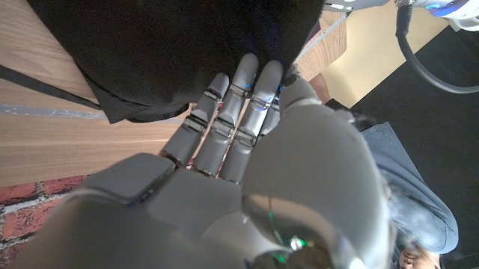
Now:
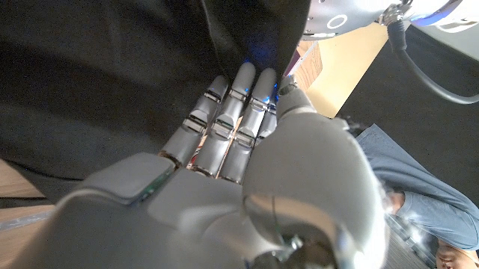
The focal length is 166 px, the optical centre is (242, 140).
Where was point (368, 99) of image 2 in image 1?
[392, 97]
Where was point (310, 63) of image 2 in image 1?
[332, 40]
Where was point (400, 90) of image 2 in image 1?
[429, 95]
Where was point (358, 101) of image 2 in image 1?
[381, 97]
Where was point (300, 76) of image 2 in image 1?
[319, 52]
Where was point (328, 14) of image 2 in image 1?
out of view
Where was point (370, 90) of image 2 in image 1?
[397, 88]
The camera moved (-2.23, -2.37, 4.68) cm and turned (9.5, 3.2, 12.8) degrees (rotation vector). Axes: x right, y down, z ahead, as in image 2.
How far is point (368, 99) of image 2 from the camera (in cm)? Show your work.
Match in image 1: (392, 97)
Lens distortion: small
Without the rotation = (392, 97) rotated by (-9.5, -3.2, -12.8) degrees = (361, 98)
Parallax in x = 361 - 368 = -7 px, too small to triangulate
Estimated depth ~ 147.4 cm
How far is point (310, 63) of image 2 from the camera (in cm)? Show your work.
Match in image 1: (332, 40)
Lens distortion: small, but non-square pixels can throw off triangulation
Estimated depth ~ 48.8 cm
